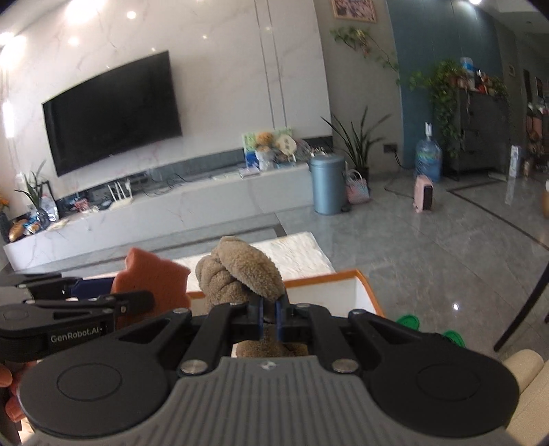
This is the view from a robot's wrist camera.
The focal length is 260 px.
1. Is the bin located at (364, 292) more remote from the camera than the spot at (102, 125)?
No.
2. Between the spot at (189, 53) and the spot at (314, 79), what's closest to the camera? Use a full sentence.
When the spot at (189, 53) and the spot at (314, 79) are compared by distance to the camera, the closer is the spot at (189, 53).
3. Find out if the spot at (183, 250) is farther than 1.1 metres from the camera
Yes.
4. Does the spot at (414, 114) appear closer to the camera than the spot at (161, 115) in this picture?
No.
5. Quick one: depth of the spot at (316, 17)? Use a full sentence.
The camera sees the spot at (316, 17) at a depth of 1.48 metres.
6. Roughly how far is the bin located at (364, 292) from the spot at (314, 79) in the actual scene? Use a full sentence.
distance from the bin located at (364, 292) to the spot at (314, 79) is roughly 1.87 metres
